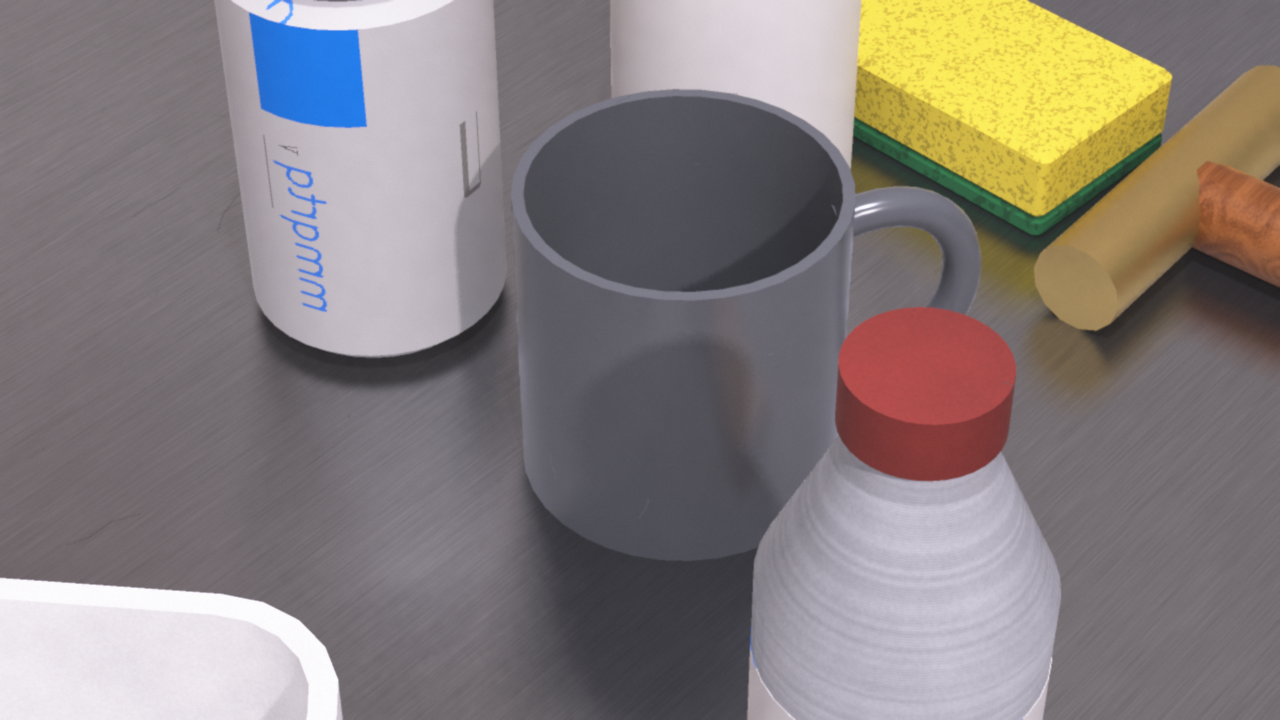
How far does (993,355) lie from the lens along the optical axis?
0.430 m

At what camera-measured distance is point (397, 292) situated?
668mm

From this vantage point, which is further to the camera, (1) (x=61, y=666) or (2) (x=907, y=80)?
(2) (x=907, y=80)

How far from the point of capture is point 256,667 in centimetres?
54.7

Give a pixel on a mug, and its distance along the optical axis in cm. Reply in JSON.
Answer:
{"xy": [700, 372], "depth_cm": 59.1}

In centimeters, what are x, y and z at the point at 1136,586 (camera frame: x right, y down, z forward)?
(12.3, 5.6, 62.5)

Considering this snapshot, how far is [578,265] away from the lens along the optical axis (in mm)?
658

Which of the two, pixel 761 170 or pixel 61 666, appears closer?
pixel 61 666

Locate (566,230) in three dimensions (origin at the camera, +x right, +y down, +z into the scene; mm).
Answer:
(-19, -33, 646)

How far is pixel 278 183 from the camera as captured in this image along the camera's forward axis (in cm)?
65.1

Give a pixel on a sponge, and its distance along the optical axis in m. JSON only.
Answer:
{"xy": [1005, 103], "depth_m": 0.729}

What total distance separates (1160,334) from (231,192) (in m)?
0.271

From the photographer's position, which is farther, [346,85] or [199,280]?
[199,280]

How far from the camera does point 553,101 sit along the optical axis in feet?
2.556

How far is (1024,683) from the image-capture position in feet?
1.485

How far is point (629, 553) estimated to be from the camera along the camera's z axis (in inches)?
24.94

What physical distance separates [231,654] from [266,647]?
0.036 ft

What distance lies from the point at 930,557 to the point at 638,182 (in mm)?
237
